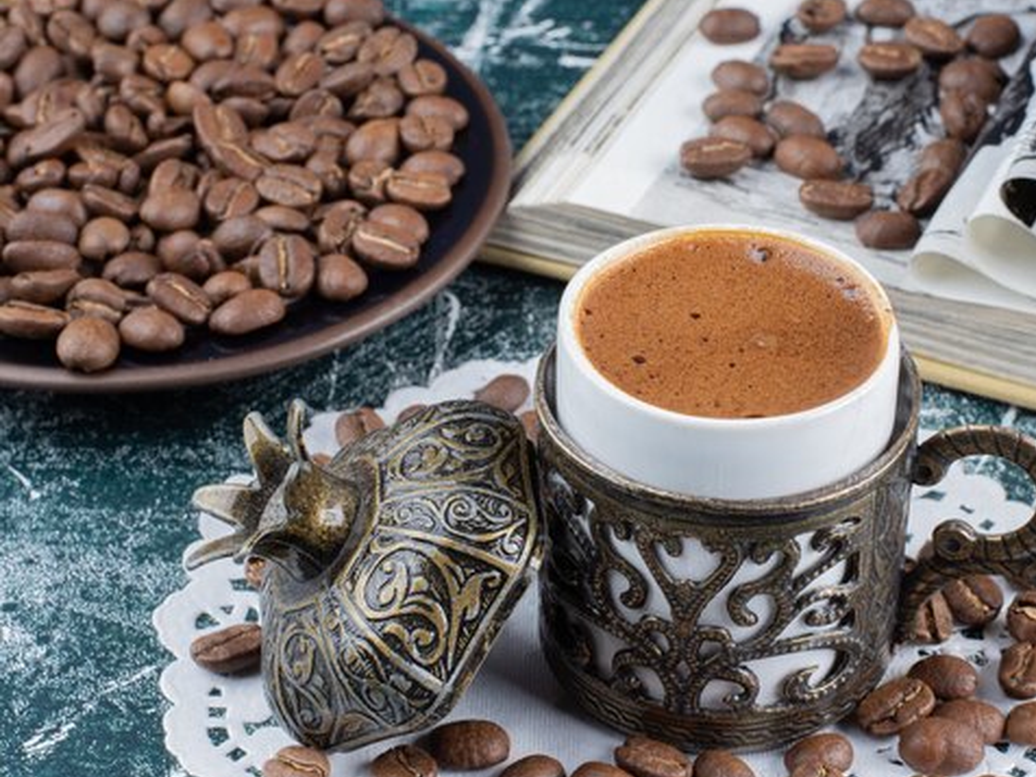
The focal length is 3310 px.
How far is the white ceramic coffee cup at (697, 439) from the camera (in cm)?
49.9
